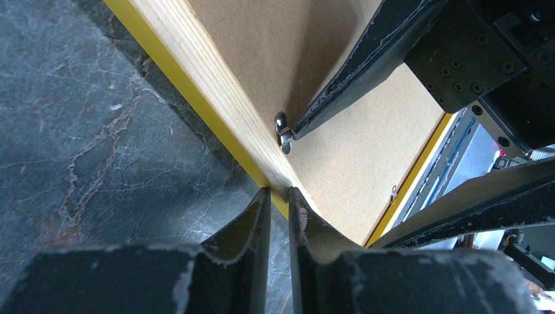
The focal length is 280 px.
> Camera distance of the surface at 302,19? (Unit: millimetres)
133mm
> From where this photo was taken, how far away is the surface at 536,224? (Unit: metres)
0.094m
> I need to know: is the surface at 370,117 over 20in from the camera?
no
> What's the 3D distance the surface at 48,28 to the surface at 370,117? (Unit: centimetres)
18.3cm
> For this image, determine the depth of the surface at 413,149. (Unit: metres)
0.292m
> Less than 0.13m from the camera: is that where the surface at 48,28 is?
yes
